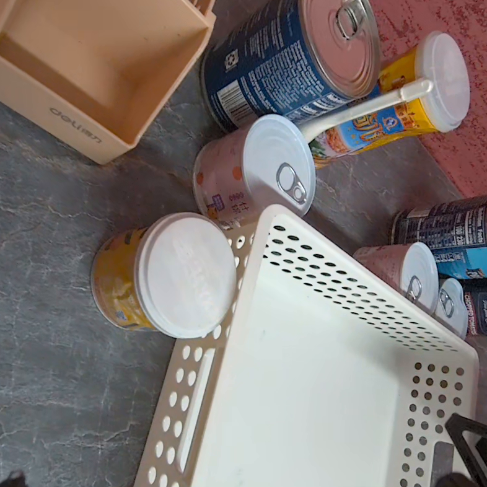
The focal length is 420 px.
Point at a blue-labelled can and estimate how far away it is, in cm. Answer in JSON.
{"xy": [296, 62], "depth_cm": 27.3}
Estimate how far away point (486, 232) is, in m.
0.42
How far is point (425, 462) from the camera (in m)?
0.44
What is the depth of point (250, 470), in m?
0.34
